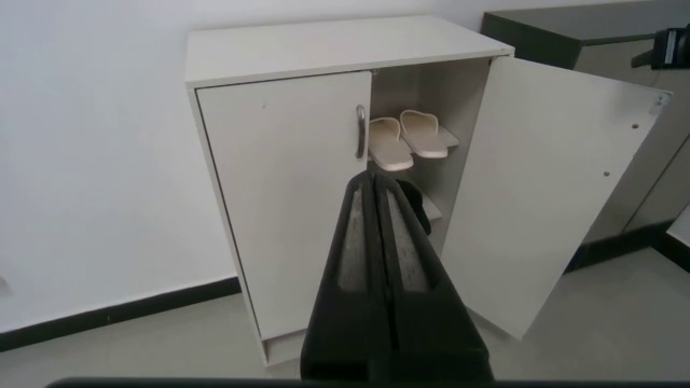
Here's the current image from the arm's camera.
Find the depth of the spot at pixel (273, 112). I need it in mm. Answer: 543
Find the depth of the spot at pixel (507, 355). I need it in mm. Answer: 1112
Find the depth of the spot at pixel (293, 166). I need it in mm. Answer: 613
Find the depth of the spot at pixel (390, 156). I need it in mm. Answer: 738
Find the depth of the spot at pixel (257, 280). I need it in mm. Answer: 756
